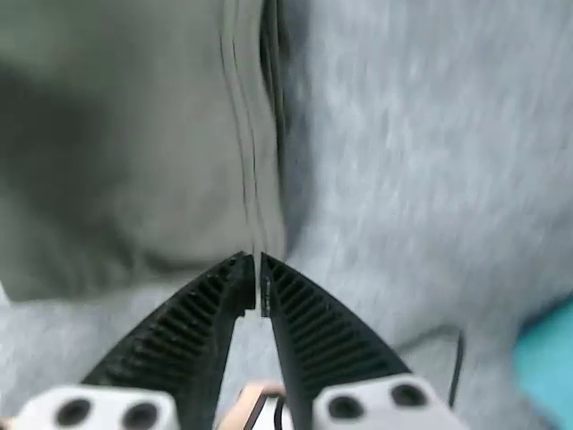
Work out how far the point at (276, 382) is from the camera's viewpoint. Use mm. It's 291 millimeters away.
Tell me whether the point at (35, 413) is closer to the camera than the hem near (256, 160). Yes.
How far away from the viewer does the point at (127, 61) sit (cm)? It's roughly 19.5 centimeters from the lens.
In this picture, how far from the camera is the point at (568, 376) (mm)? I'd say 238 millimeters.
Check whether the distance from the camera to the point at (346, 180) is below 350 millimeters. Yes.
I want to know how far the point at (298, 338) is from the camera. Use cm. I'd say 9.8 centimeters.
